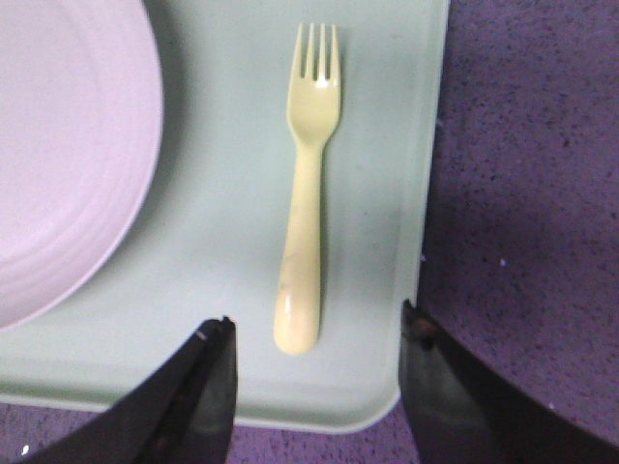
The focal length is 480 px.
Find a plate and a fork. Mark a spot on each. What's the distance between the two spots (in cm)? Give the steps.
Plate: pixel (80, 72), depth ≈ 23.3 cm
Fork: pixel (312, 113), depth ≈ 23.0 cm
Gap across the image ≈ 11.4 cm
Depth gap = 23.3 - 23.0 = 0.3 cm
Distance = √(gap across the image² + depth gap²) = √(11.4² + 0.3²) = 11.4 cm
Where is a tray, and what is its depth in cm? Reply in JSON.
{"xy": [198, 256], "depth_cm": 23.7}
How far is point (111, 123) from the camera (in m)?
0.234
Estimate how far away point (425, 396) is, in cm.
9.7
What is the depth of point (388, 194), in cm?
23.6
